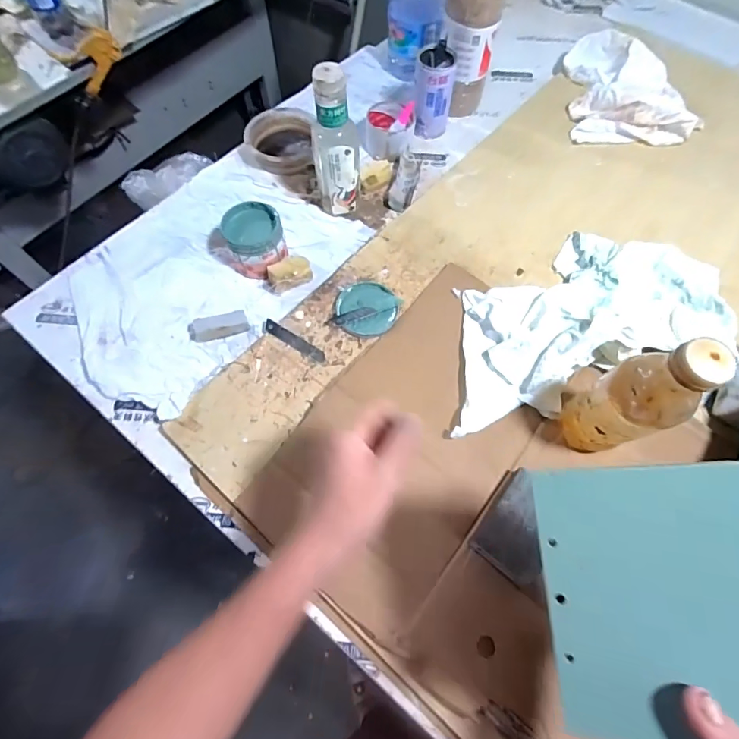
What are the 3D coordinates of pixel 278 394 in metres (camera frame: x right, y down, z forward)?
(-0.114, 0.031, 0.529)

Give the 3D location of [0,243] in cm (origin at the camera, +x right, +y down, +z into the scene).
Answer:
(-107.5, -36.6, 123.2)

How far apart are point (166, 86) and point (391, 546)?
1583 millimetres

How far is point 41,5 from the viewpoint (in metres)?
0.79

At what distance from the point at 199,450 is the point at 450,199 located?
0.51 meters

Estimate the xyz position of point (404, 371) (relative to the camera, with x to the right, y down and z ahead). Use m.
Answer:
(0.043, 0.002, 0.533)

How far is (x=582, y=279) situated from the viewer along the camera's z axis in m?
0.59

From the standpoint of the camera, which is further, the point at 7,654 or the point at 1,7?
the point at 7,654

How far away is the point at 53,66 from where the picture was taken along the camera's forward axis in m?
0.81

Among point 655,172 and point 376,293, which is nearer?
point 376,293

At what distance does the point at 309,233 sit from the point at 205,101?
1.24 m

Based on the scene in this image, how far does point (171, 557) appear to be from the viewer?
125.9cm

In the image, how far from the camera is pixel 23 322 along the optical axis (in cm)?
58.3

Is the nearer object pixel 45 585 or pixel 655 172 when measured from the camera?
pixel 655 172

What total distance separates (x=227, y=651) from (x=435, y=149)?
0.76 metres

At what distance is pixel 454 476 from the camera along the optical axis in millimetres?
486

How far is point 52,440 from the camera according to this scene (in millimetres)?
1408

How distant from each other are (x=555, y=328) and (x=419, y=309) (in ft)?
0.57

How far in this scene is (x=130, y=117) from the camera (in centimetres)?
131.5

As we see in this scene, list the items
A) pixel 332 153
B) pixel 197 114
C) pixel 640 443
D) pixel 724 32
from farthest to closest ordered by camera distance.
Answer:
pixel 197 114
pixel 724 32
pixel 332 153
pixel 640 443

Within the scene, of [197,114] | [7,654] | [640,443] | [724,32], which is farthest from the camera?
[197,114]

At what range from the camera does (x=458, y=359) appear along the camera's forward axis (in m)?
0.54

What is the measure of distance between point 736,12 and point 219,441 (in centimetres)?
130.2
